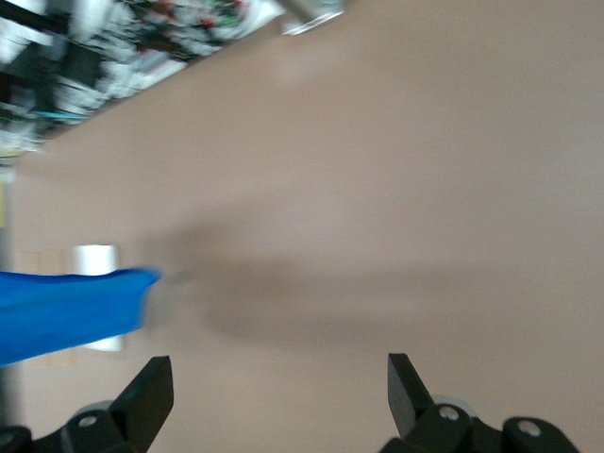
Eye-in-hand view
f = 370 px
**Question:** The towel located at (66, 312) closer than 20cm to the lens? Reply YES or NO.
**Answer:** NO.

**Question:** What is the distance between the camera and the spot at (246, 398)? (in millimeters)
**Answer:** 603mm.

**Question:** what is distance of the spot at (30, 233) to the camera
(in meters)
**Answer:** 1.064m.

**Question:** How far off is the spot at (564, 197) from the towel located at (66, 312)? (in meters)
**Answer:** 0.608m.

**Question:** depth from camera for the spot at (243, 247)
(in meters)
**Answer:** 0.604m.

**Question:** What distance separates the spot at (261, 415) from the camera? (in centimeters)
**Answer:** 58.5cm.

